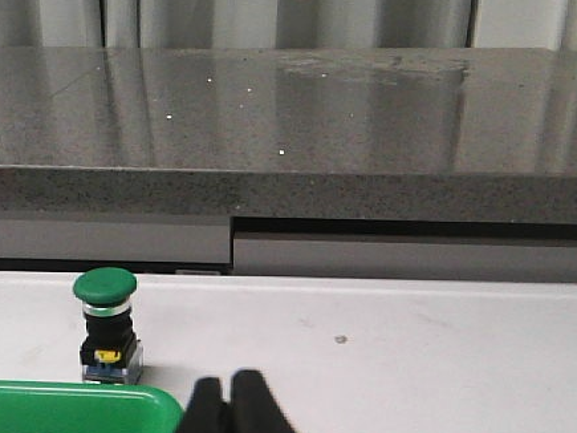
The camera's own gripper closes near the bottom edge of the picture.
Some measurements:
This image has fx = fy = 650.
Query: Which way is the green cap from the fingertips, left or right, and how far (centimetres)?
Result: 7.3 cm to the left
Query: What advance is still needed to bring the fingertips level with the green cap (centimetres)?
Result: Approximately 25.7 cm
